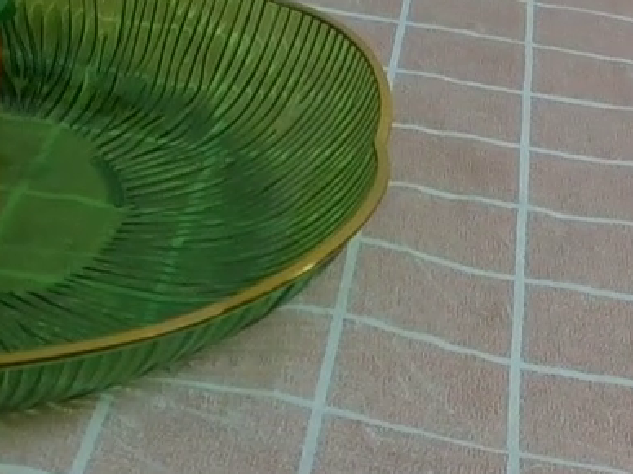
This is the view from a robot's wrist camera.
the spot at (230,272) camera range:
399 mm
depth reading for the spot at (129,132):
461 mm
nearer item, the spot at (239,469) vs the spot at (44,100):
The spot at (239,469)
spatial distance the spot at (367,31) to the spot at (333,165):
142 mm
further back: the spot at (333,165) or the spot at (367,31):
The spot at (367,31)
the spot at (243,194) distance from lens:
434 mm
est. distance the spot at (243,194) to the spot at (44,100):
81 mm
